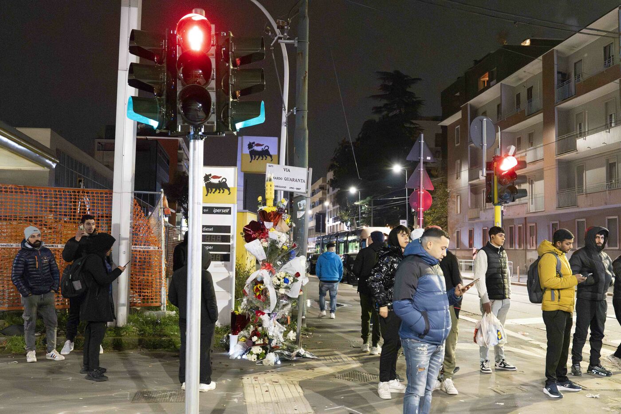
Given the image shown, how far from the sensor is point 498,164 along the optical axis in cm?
1096

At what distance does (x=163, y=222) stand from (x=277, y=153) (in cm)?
864

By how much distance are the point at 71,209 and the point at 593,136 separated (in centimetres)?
2916

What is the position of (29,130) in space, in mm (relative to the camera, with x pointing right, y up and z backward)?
(-16396, 4470, -33344)

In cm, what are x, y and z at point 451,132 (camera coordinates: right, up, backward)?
(1227, 649, -4988)

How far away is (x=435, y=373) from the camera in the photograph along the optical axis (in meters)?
4.95

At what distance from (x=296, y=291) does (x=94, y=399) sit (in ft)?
11.5

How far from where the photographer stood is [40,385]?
22.4ft

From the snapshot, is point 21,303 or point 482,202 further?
point 482,202

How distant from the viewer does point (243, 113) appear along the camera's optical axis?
15.8ft

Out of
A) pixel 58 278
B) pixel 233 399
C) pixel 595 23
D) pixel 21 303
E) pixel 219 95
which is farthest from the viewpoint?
pixel 595 23

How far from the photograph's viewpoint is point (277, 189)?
981 cm

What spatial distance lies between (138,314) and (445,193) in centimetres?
4185

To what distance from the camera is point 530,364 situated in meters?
8.82

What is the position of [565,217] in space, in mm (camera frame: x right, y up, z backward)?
(15736, -657, -35344)

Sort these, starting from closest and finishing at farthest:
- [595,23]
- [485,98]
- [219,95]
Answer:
[219,95] → [595,23] → [485,98]

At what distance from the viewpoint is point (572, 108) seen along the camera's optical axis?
114 feet

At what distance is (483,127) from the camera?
11.3m

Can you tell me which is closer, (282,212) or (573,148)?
(282,212)

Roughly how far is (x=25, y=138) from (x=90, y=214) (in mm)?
3116

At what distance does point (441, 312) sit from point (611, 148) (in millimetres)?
30352

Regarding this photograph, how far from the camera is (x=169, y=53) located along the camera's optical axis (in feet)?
15.4
